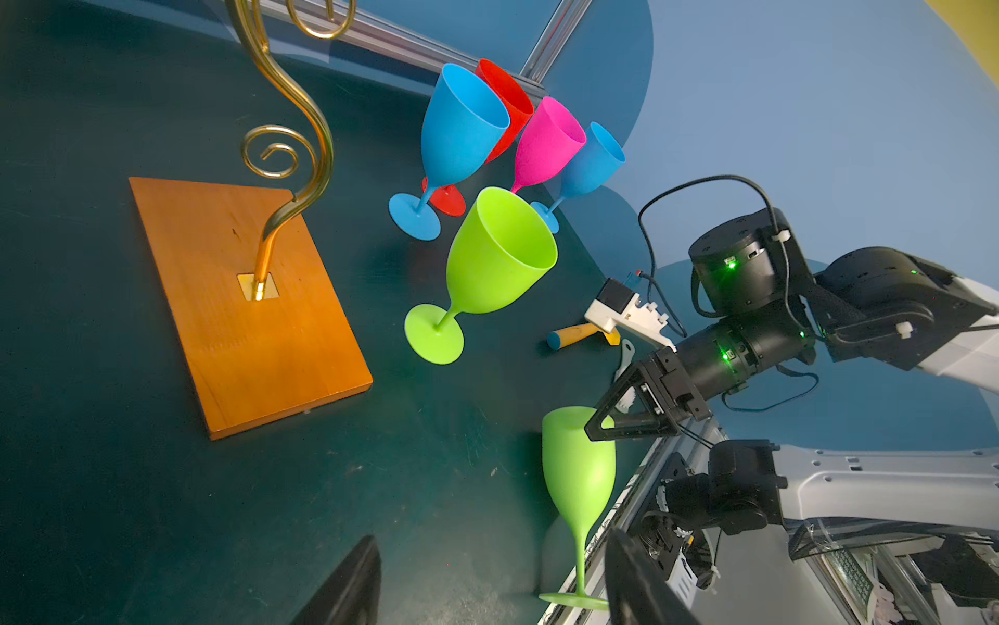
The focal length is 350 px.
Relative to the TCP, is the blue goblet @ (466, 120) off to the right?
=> No
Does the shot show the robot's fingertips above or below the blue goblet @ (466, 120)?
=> In the shot, the robot's fingertips are below the blue goblet @ (466, 120).
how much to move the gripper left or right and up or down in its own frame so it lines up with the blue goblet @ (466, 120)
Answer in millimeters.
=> Move the gripper 20 mm to the left and 119 mm up.
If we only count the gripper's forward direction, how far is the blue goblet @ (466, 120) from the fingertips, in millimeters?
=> Still 339 mm.
